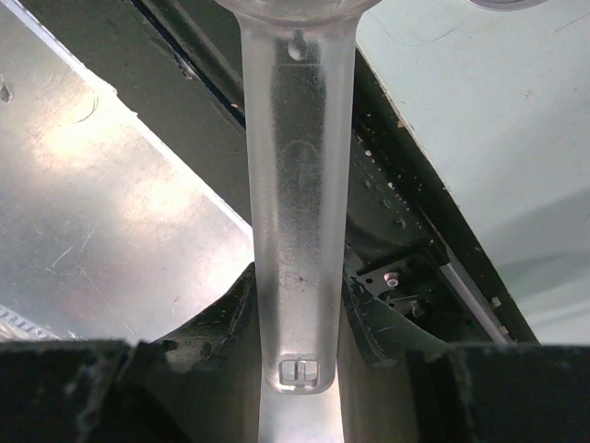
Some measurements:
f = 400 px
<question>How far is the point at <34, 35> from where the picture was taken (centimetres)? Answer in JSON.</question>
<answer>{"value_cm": 25.2}</answer>
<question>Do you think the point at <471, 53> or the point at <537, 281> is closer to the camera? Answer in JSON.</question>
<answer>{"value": "point at <471, 53>"}</answer>
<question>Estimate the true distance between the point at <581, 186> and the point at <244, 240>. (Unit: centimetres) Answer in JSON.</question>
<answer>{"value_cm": 26.3}</answer>
